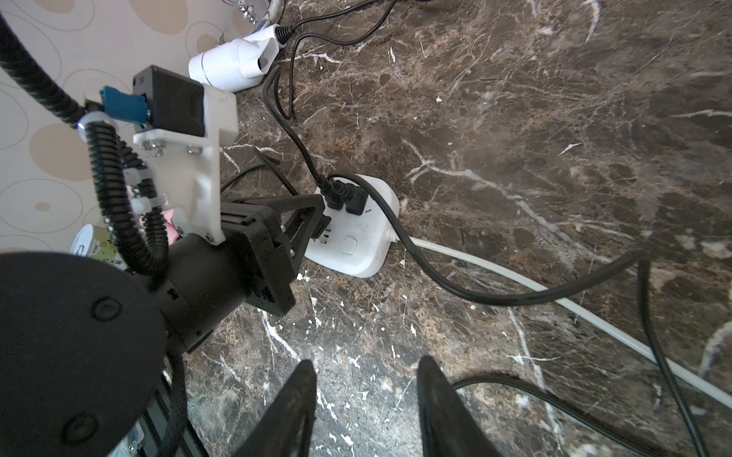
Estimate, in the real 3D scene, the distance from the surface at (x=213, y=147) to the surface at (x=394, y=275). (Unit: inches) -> 7.2 inches.
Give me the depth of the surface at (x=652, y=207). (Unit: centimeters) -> 19.0 centimeters.
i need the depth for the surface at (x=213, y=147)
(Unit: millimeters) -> 154 millimeters.
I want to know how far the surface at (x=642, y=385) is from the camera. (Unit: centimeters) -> 16.8 centimeters.
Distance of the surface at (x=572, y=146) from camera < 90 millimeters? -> No.
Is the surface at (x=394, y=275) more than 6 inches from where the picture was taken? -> Yes.
